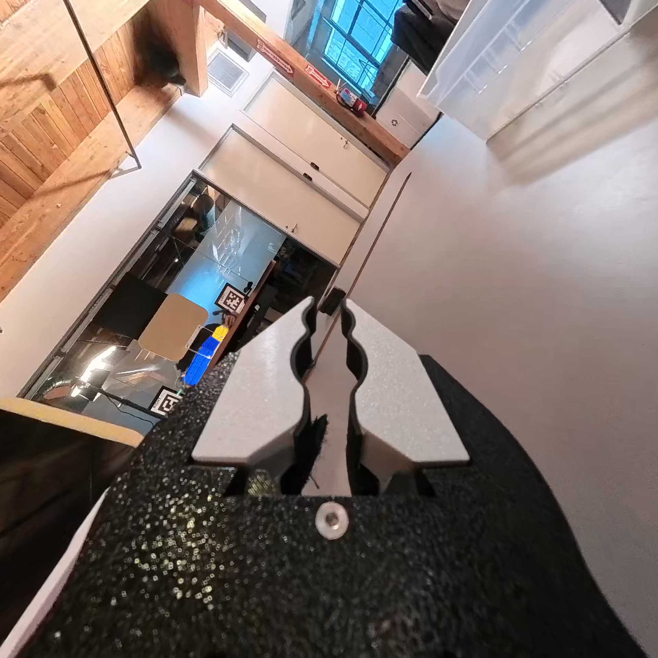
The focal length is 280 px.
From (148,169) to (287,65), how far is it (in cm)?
209.7

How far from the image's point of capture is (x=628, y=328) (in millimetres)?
119

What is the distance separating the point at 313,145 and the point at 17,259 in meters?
4.06

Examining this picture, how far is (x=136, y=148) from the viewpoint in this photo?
3509 mm

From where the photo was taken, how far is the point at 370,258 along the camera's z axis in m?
0.53

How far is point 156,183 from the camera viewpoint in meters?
3.56

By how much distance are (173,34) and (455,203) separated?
4742mm

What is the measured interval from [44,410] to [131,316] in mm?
1231

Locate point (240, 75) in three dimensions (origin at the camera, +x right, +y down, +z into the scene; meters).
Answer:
(-1.312, -3.734, 4.072)

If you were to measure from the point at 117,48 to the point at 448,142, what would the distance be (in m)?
4.43

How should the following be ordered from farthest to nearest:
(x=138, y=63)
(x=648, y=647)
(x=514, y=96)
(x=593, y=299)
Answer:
(x=138, y=63), (x=514, y=96), (x=593, y=299), (x=648, y=647)

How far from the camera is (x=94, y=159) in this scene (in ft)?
10.63

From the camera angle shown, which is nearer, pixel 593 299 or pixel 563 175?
pixel 593 299

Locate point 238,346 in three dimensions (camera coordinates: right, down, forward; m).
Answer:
(-0.550, 0.109, 1.675)

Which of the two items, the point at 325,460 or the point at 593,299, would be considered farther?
the point at 325,460

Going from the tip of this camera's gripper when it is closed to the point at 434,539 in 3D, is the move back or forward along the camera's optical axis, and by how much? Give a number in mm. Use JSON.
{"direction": "back", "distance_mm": 104}

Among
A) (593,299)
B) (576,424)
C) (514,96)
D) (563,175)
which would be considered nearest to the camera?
(576,424)

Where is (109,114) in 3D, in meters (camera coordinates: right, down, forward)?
(-2.642, -2.576, 3.317)

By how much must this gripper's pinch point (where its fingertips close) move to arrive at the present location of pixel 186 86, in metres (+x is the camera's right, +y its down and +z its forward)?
(-1.957, -3.321, 3.642)

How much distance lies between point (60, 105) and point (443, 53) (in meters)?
4.18

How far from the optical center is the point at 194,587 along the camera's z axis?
4.2 centimetres

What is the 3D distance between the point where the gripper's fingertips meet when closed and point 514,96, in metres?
0.33

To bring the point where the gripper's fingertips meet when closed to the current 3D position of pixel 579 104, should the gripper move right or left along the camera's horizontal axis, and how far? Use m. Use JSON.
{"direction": "right", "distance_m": 0.207}

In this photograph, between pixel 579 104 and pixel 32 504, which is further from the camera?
pixel 32 504

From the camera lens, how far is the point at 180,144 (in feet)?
12.15

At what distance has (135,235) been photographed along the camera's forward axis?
3.42 metres

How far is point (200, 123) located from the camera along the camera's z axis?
12.542ft
